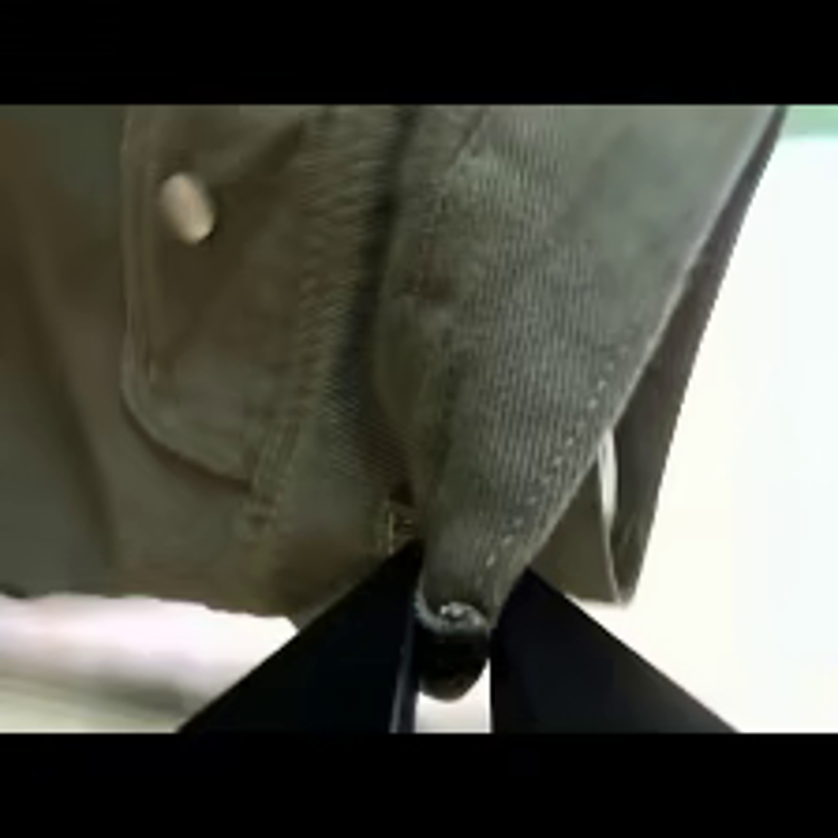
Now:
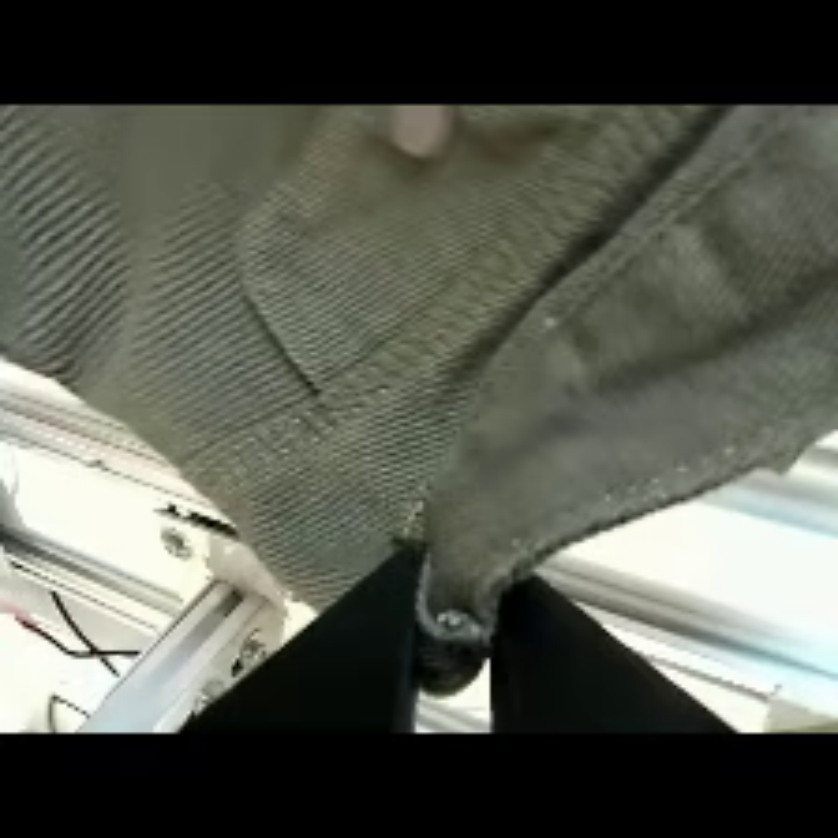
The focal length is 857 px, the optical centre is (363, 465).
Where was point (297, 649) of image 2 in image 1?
on the gripper
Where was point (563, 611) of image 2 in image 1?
on the gripper
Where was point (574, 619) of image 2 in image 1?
on the gripper
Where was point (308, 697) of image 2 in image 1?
on the gripper
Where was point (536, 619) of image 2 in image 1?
on the gripper
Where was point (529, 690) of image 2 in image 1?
on the gripper
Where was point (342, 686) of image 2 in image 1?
on the gripper
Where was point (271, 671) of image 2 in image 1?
on the gripper
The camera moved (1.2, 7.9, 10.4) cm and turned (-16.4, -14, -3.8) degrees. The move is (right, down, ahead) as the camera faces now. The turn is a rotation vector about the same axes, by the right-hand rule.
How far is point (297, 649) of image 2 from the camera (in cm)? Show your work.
Same point in image 1: it moves with the camera, so can't triangulate
Depth by eye ~ 11.2 cm
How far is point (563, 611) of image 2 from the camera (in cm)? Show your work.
Same point in image 1: it moves with the camera, so can't triangulate
Depth by eye ~ 12.5 cm
